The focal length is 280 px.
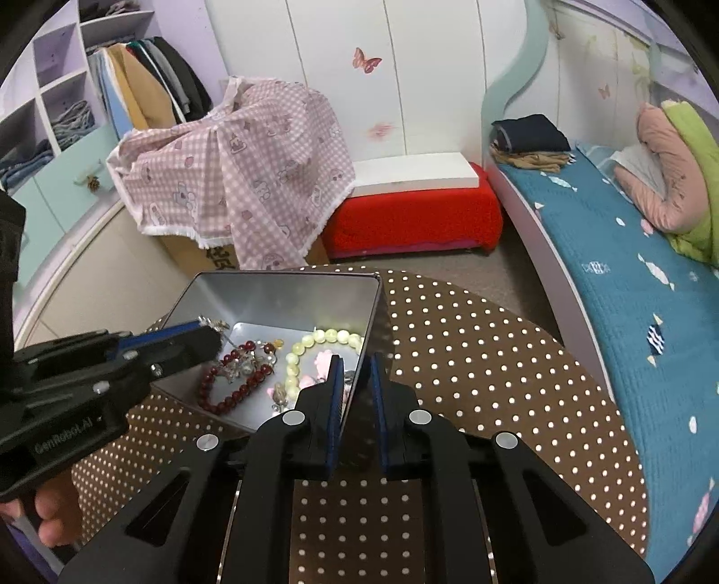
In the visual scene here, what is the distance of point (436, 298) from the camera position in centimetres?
21.2

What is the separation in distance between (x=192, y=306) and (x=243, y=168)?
0.537m

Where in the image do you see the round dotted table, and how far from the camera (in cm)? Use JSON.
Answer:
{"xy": [494, 382], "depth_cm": 15.8}

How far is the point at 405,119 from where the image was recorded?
107.1 cm

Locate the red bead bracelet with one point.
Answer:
(225,395)

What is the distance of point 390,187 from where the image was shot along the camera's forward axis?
1.035 m

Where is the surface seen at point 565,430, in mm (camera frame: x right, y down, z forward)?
(132, 82, 122)

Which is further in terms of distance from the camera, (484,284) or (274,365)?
(484,284)

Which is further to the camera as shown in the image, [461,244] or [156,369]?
[461,244]

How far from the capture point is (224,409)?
0.178m

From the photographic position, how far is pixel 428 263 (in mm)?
1228

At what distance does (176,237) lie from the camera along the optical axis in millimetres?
771

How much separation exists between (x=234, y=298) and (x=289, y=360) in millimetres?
65

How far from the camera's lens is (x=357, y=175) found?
1.123 m

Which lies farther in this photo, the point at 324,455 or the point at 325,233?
the point at 325,233

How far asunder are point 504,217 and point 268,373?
130.4cm

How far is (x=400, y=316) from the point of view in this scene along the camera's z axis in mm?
208

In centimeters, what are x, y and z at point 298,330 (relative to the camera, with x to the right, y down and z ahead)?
(-4.4, 2.4, 21.5)

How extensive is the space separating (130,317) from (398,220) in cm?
105.8
